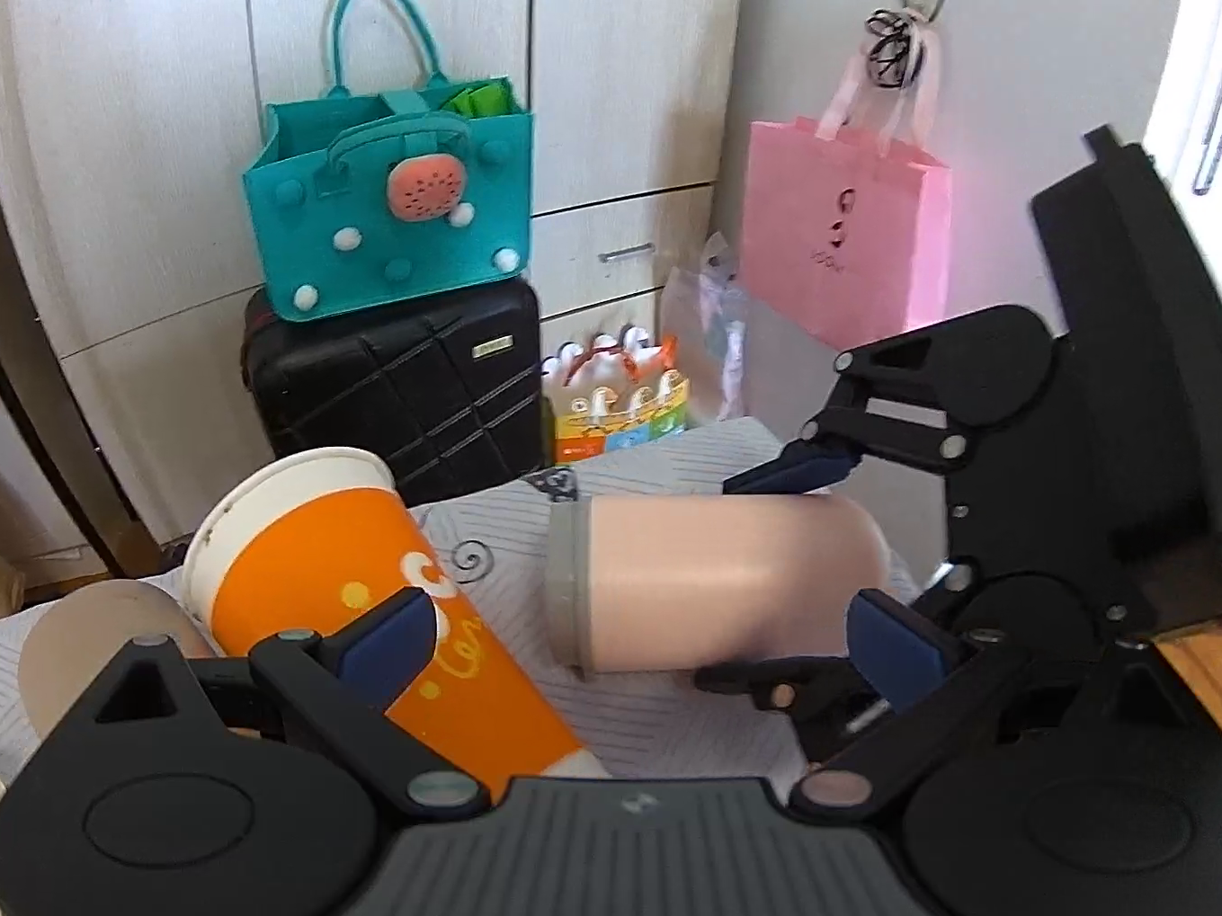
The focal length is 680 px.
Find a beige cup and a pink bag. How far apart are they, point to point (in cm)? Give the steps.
Beige cup: pixel (654, 582), depth ≈ 20.2 cm
Pink bag: pixel (843, 213), depth ≈ 74.8 cm
Offset across the image ≈ 40.1 cm
Depth offset = 74.8 - 20.2 = 54.6 cm
Straight-line distance = sqrt(offset across the image^2 + depth offset^2) = sqrt(40.1^2 + 54.6^2) = 67.7 cm
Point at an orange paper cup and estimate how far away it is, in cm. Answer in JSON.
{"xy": [309, 542], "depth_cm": 18.1}
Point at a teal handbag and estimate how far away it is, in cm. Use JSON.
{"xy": [404, 193], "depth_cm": 57.4}
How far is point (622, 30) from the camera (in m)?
0.790
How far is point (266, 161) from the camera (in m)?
0.523
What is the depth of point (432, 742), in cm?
15.4
